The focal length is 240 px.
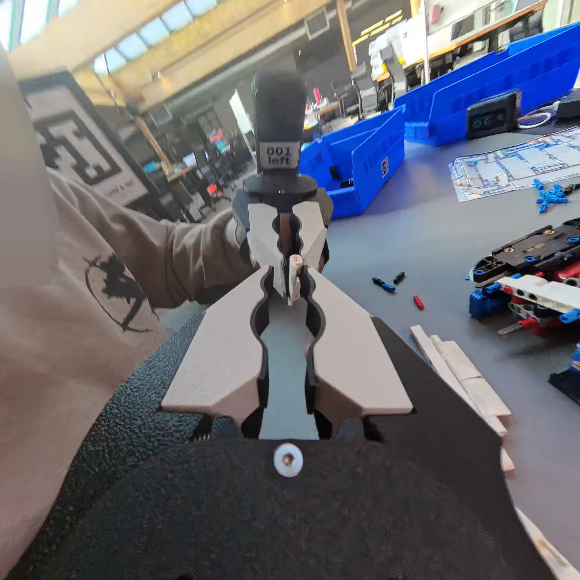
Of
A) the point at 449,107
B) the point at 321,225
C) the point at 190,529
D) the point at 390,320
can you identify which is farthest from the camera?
the point at 449,107

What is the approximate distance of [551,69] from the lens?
462 millimetres

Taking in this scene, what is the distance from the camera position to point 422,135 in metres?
0.552

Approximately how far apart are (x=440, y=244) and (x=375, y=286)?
9.5 centimetres

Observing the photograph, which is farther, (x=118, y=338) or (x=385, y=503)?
(x=118, y=338)

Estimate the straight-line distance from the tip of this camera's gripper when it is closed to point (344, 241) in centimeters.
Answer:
25.1

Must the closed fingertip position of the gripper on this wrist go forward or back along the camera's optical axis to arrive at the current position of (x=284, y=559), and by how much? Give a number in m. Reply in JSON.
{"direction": "back", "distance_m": 0.115}

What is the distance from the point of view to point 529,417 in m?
0.139

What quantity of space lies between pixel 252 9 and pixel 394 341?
6998mm

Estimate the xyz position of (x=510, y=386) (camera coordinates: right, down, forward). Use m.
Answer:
(0.139, 0.061, 0.153)

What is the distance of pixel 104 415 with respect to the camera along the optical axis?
0.203 feet

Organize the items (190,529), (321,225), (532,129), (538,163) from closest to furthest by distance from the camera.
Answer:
1. (190,529)
2. (321,225)
3. (538,163)
4. (532,129)

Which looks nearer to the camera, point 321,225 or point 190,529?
point 190,529

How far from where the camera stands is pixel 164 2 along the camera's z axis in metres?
3.594

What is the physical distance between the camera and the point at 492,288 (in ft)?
0.579

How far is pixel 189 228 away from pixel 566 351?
0.412 metres

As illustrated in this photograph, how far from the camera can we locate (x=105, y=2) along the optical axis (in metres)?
3.514

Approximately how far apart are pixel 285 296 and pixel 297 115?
0.157 m

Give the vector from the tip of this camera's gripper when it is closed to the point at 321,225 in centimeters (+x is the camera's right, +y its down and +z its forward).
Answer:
(2.6, -3.9, 4.6)

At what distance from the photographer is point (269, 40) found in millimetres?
4864

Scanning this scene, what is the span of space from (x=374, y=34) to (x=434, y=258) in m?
6.496

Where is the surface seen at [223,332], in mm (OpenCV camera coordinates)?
(-24, 15, 86)

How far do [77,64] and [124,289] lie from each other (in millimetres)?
5987

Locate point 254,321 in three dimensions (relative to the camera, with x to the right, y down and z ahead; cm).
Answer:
(-1.4, 1.2, 9.3)

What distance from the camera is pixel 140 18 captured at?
143.48 inches

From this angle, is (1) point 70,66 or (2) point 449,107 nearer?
(2) point 449,107

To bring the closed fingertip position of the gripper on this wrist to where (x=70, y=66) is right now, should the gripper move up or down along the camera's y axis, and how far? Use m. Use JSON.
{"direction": "up", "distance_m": 3.543}
